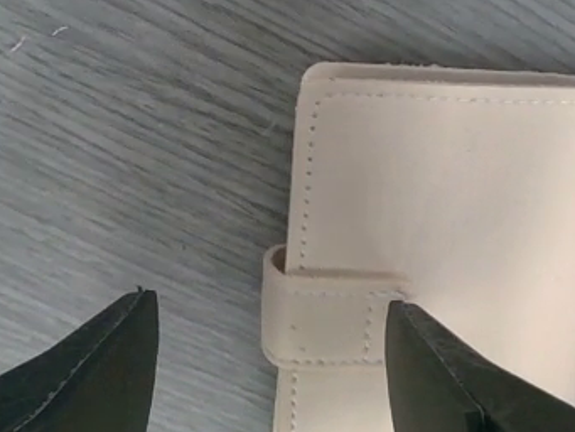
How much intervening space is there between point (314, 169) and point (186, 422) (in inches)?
3.21

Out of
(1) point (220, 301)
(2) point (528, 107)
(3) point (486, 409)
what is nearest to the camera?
(3) point (486, 409)

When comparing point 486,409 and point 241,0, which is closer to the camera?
point 486,409

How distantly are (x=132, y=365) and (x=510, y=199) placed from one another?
0.284ft

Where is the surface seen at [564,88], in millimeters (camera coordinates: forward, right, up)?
(153, 58, 27)

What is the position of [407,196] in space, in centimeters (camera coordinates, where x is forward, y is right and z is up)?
(15.4, 2.5, 0.4)

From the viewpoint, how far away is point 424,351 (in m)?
0.112

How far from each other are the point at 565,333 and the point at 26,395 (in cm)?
12.6

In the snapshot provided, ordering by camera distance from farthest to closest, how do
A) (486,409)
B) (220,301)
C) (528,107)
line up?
(220,301)
(528,107)
(486,409)

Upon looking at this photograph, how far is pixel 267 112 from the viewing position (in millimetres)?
165

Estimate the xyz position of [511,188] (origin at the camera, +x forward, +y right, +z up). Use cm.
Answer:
(15.7, 4.8, 0.6)

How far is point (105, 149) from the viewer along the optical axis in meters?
0.166

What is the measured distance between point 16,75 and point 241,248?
64 millimetres

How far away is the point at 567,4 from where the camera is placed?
0.160 meters

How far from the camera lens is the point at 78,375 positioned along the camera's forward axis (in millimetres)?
101

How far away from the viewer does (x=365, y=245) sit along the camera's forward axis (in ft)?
0.515

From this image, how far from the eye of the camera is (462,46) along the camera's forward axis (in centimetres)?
16.2

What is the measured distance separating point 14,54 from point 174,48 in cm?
3.5

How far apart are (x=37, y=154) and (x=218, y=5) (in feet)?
0.174

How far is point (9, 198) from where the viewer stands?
169 mm

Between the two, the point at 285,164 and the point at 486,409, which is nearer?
the point at 486,409

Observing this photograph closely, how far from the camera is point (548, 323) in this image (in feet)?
0.554
